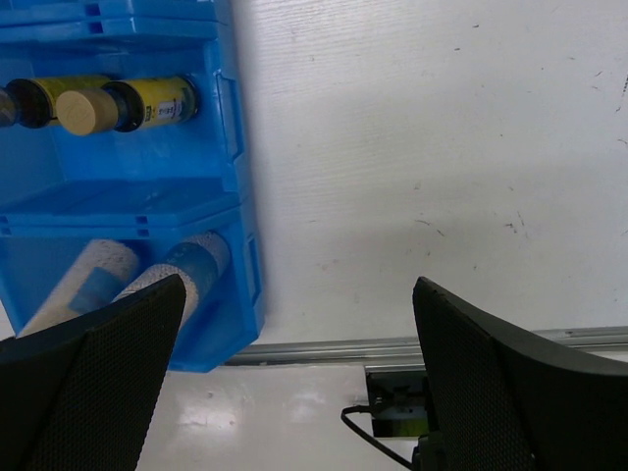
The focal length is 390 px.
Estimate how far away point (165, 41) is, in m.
0.303
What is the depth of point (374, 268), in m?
0.423
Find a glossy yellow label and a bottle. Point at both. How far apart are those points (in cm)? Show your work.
Glossy yellow label: pixel (169, 100), depth ≈ 32.0 cm
Bottle: pixel (125, 105), depth ≈ 28.0 cm
Offset in the image plane ≈ 2.5 cm
Depth offset = 32.0 - 28.0 = 4.0 cm
Total distance = √(offset in the image plane² + depth offset²) = √(2.5² + 4.0²) = 4.7 cm
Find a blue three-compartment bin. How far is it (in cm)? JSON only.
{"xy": [149, 188], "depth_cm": 38.7}
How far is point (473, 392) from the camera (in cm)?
9.3
